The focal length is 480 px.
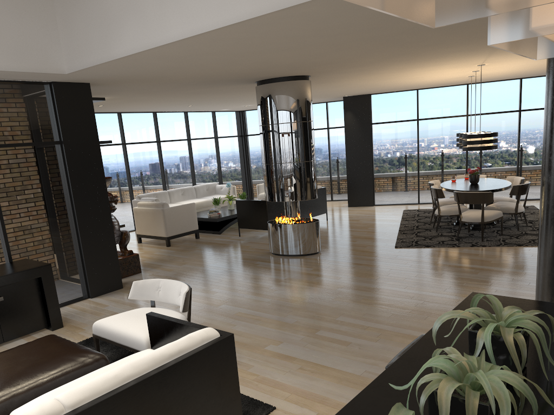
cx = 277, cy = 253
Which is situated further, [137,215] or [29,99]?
[137,215]

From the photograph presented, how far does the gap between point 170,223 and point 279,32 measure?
5672 mm

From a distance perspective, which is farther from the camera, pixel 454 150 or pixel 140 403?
pixel 454 150

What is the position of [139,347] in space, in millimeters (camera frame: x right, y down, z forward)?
(-1087, 747, 3772)

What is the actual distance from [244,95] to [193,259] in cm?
354

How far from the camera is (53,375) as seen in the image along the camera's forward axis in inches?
126

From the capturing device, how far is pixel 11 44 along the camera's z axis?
4806 mm

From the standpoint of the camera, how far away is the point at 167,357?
2.54m

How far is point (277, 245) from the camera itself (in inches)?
305

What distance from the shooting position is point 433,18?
936 millimetres

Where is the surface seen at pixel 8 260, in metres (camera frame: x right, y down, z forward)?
(-3.10, 0.08, 5.53)

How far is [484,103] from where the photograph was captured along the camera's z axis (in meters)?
10.9

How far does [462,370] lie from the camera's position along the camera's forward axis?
1196 mm

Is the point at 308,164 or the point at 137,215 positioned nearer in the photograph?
the point at 308,164

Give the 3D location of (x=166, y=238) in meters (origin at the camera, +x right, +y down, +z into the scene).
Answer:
(-2.13, -0.29, 9.19)

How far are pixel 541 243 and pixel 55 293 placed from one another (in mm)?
4694

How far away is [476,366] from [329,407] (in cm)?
227

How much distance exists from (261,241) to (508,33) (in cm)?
787

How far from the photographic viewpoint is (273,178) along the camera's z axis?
24.5ft

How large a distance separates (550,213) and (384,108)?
937cm

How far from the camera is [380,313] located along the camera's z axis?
197 inches

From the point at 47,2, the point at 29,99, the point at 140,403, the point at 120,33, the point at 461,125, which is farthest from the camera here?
the point at 461,125

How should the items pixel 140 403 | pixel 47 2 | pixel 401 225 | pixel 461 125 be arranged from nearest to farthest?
pixel 140 403
pixel 47 2
pixel 401 225
pixel 461 125
